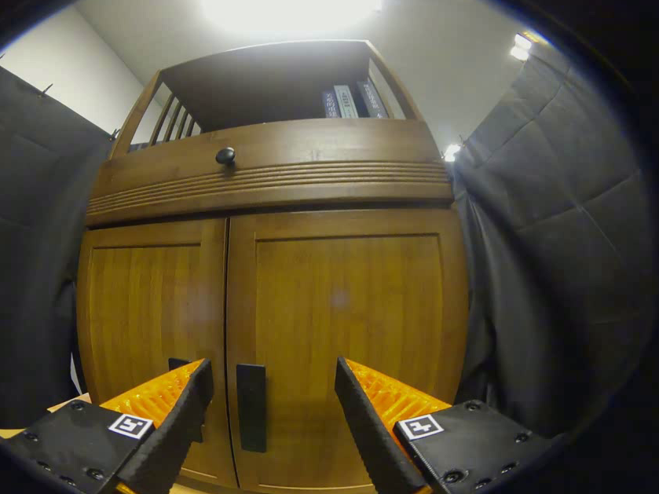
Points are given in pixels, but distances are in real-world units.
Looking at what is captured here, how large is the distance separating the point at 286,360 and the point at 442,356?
0.577 ft

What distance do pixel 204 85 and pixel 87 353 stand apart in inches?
31.72

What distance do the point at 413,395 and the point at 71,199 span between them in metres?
1.253

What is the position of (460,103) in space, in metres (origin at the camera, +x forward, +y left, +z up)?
(1.359, -1.019, 1.150)

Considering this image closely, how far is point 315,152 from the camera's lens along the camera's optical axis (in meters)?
0.304

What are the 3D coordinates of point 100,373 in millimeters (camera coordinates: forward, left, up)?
(211, 327, -218)

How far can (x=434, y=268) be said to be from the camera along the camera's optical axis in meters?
0.264

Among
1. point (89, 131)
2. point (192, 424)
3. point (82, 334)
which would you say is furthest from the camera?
point (89, 131)

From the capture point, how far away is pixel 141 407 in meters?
0.064

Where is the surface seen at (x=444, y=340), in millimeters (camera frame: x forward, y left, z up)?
(246, -134, -113)

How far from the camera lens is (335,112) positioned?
51.3cm

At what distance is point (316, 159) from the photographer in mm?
300

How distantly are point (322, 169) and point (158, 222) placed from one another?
22.9 cm

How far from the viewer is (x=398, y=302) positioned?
10.13 inches

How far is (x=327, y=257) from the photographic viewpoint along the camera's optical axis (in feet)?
0.882

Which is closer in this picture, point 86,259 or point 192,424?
point 192,424

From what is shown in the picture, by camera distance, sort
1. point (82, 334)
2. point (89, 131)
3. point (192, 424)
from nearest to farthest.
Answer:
point (192, 424) < point (82, 334) < point (89, 131)

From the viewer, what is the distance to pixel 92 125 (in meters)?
0.711

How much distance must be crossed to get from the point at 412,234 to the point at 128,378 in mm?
423

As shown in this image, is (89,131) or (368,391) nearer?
(368,391)

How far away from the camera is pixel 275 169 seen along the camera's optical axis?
0.964 feet

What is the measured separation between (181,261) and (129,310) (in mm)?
112
